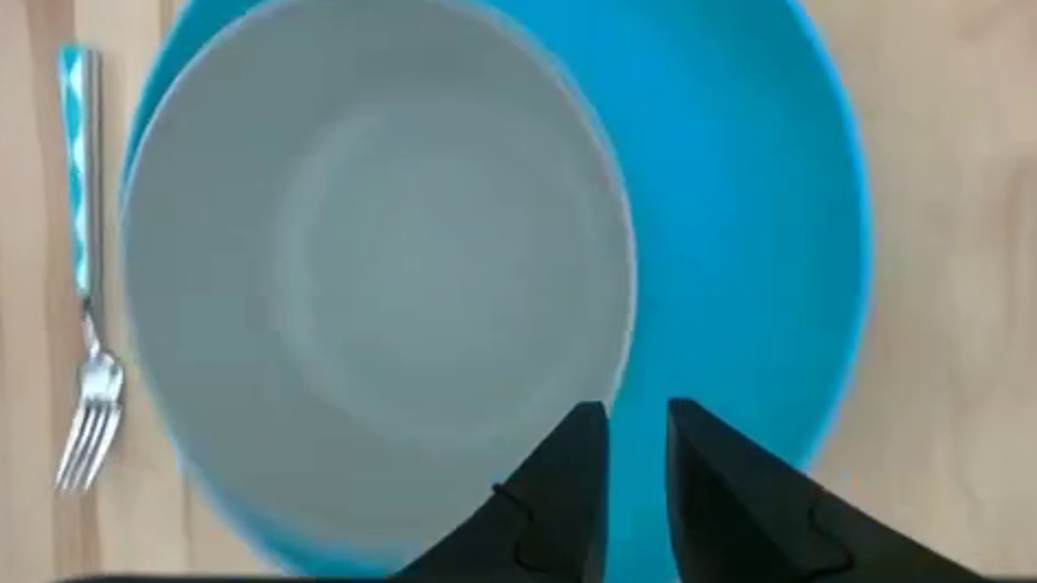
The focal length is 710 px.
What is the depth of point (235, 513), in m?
0.211
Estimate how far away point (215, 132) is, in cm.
21.8
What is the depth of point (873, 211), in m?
0.228
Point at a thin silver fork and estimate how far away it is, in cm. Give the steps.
Position in the image: (101, 371)
Opposite edges: (88, 487), (92, 51)
Apparent span = sqrt((92 - 88)^2 + (487 - 51)^2) = 436 px
Physical span ≈ 18.2 cm
Distance = focal length * physical span / apparent span = 710 * 18.2 / 436 = 29.6 cm
